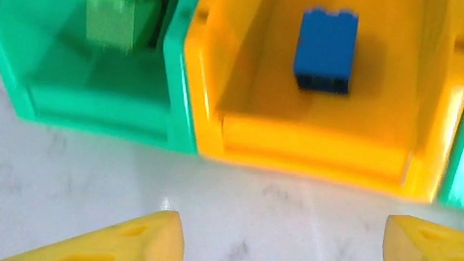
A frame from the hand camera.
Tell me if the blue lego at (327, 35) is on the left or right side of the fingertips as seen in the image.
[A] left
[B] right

B

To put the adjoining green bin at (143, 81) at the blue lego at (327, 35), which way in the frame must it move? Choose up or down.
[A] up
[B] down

A

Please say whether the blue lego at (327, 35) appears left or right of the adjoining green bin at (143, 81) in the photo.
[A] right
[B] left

A

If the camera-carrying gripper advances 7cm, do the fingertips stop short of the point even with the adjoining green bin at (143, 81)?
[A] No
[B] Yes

B

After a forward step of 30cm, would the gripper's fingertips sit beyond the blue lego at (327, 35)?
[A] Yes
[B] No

A

